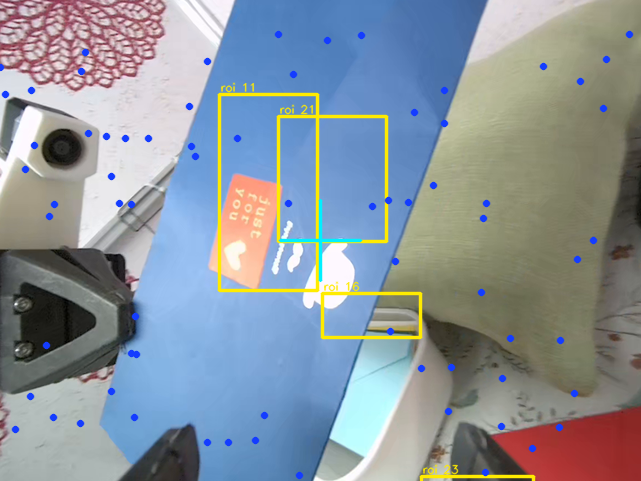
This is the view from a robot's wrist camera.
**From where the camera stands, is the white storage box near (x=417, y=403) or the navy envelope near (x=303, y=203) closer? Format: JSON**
{"value": "navy envelope"}

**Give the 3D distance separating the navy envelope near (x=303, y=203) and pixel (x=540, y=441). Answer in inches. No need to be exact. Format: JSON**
{"value_in": 10}

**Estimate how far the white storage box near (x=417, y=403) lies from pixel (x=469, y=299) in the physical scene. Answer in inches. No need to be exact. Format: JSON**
{"value_in": 4}

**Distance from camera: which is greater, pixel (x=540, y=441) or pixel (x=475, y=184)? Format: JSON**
{"value": "pixel (x=475, y=184)"}

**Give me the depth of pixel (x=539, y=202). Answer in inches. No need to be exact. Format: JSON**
{"value_in": 11}

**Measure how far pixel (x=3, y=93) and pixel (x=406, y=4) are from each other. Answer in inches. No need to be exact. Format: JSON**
{"value_in": 34}

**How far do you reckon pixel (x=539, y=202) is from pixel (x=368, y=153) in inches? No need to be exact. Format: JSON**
{"value_in": 8}

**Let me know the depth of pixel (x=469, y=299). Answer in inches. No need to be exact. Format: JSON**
{"value_in": 11}

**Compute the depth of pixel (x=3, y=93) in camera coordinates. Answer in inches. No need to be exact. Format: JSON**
{"value_in": 27}

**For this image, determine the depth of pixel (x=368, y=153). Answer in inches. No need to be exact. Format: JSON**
{"value_in": 5}

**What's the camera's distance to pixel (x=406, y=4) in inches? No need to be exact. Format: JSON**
{"value_in": 5}

